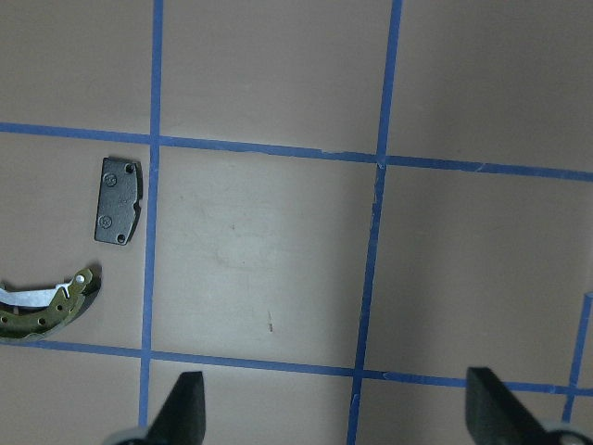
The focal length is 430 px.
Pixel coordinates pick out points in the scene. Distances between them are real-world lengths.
Prompt: Estimate the distance that separates pixel (141, 367) and pixel (311, 111). No need to be exact. Reply in plain English.
Response: The real-world distance between pixel (141, 367) and pixel (311, 111) is approximately 0.34 metres.

Prompt: distance from camera to pixel (87, 82)? No need to be exact. Reply in plain English.
Response: The camera sees pixel (87, 82) at a depth of 0.45 metres.

Prompt: Measure pixel (110, 184) to pixel (159, 386), straight line. No need to be exact. Reply in plain English.
Response: Straight-line distance, pixel (110, 184) to pixel (159, 386): 0.23 metres.

Prompt: What's the range from the camera to pixel (110, 184)? No need to be exact. Reply in plain English.
Response: From the viewpoint of this photo, pixel (110, 184) is 0.45 metres away.

Prompt: what's the real distance pixel (87, 82) to pixel (492, 178)
No need to be exact. Reply in plain English.
Response: The estimated distance from pixel (492, 178) to pixel (87, 82) is 0.44 metres.

Prompt: Does pixel (116, 414) lie beyond 0.8 metres of the camera? (yes/no)
Response: no

Prompt: How far off is pixel (141, 367) from whoever took this picture? No need to be exact. Reply in plain English.
Response: In camera coordinates, pixel (141, 367) has a depth of 0.49 metres.

Prompt: From this vantage point, how far off is pixel (311, 111)? No need to be exact. Reply in plain English.
Response: The range from the camera to pixel (311, 111) is 0.45 metres.

